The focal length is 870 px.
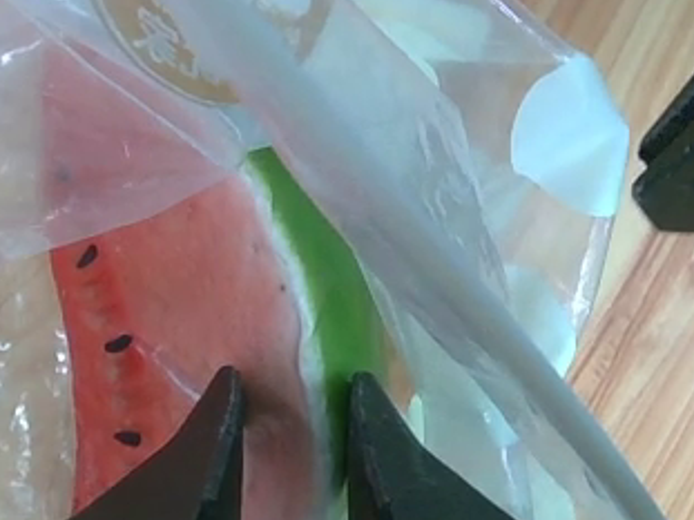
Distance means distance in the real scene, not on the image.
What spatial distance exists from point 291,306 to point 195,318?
0.025 m

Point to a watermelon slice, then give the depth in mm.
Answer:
(179, 293), 157 mm

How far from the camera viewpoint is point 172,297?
0.521 feet

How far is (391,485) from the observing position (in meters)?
0.095

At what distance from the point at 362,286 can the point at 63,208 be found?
0.219ft

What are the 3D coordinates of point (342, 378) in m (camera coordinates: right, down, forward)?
(-0.001, 0.019, 0.139)

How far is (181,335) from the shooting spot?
0.158m

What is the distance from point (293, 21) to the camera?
177 mm

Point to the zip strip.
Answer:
[313, 106]

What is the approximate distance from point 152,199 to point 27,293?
0.128ft

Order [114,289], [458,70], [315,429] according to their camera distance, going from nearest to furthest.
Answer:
[315,429] < [114,289] < [458,70]

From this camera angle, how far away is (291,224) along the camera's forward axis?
141 millimetres

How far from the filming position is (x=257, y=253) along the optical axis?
14.1 centimetres

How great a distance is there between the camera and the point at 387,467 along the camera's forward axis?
101mm

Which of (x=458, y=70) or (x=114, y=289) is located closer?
(x=114, y=289)

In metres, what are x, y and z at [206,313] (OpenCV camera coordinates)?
(-0.025, 0.009, 0.152)

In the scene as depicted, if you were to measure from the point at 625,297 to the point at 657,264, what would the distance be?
0.036 feet

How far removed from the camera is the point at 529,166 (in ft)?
0.637

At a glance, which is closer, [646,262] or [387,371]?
[387,371]
